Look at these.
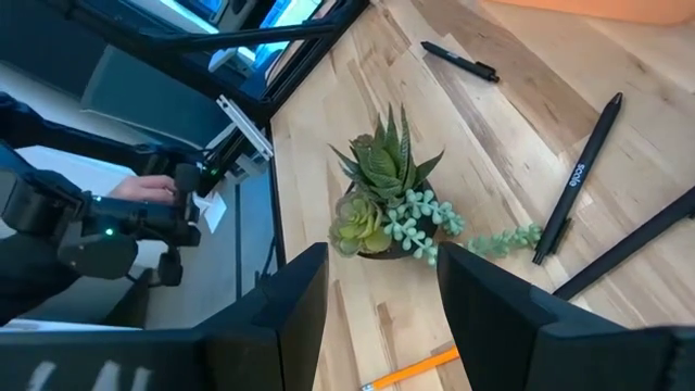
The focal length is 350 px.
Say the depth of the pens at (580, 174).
about 26.4 cm
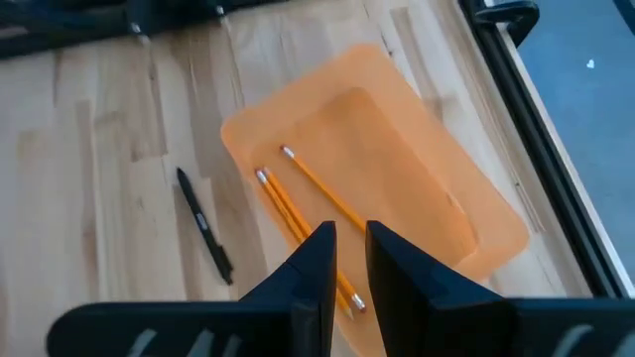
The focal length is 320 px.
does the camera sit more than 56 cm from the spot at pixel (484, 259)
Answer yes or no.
no
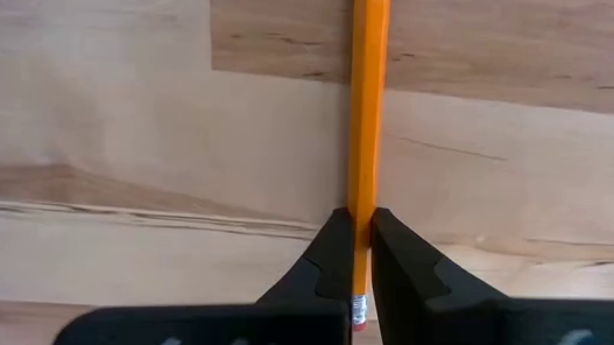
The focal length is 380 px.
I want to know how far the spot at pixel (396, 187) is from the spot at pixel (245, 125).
about 4.6 cm
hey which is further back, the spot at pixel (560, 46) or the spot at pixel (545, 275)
the spot at pixel (545, 275)
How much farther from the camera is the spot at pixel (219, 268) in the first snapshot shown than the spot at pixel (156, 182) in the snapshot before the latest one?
225.8 cm
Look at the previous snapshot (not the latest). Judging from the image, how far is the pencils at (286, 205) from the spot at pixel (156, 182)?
about 15.1 cm
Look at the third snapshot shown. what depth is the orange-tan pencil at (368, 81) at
about 8.7 cm
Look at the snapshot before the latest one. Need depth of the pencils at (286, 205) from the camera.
about 34.6 cm
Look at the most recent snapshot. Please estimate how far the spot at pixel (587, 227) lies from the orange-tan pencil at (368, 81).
about 9.5 cm
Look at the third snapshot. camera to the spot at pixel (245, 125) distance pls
about 9.8 cm
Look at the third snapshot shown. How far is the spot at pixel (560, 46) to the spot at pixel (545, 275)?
about 8.6 cm
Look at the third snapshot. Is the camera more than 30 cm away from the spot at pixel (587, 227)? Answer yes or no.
no
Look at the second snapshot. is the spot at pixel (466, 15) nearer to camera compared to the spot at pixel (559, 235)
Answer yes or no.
no
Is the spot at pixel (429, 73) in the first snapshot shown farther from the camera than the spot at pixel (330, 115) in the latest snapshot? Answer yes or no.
yes
